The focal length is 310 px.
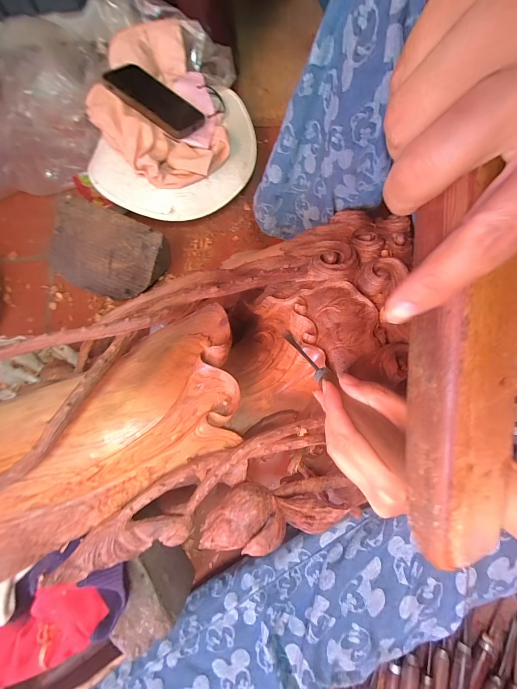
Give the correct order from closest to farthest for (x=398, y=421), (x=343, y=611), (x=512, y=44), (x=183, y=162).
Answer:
(x=512, y=44), (x=398, y=421), (x=343, y=611), (x=183, y=162)

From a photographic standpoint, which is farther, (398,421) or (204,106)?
(204,106)

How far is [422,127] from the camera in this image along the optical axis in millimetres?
105

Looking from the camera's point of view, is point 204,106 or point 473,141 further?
point 204,106

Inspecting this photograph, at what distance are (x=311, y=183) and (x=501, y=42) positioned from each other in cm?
33.3

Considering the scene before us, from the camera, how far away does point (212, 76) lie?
1.856 ft

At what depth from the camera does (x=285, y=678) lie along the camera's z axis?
318 millimetres

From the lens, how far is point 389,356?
0.898ft

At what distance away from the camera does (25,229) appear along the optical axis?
1.904 ft

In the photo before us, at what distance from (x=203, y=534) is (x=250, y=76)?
0.85 m

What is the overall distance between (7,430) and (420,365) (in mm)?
296

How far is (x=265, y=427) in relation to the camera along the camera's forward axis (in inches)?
12.41

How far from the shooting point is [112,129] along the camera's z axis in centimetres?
48.4

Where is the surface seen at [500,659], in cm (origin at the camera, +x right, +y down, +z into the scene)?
(31.1, 40.6, 39.4)

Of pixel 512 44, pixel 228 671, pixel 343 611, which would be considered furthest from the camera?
pixel 228 671

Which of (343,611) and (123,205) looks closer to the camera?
(343,611)

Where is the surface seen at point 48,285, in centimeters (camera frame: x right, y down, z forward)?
(-37.9, -10.7, 55.1)

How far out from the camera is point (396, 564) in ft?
1.02

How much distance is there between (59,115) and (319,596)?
0.80 metres

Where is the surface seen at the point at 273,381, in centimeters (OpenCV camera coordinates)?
(1.5, 3.7, 30.7)

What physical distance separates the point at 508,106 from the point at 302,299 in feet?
0.77

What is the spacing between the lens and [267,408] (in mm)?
307

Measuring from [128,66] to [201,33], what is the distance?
0.15m
